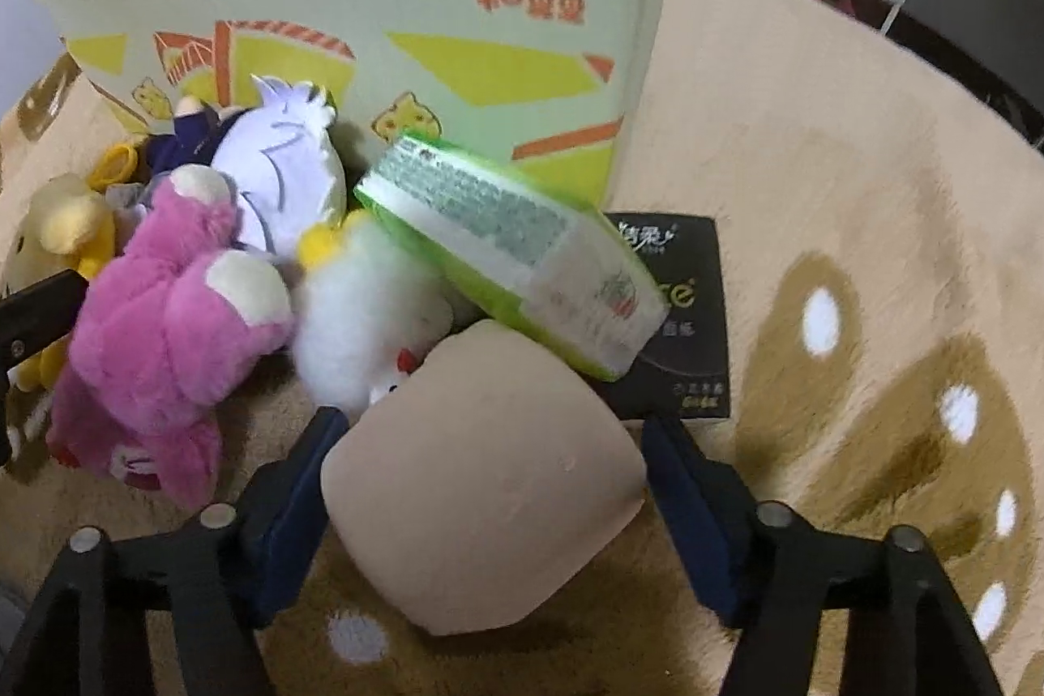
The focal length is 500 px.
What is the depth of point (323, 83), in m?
0.139
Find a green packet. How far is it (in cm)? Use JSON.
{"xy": [541, 261], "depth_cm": 9.0}
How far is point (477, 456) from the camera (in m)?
0.078
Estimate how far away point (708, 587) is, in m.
0.071
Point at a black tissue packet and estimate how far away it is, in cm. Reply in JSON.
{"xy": [681, 370], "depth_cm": 13.1}
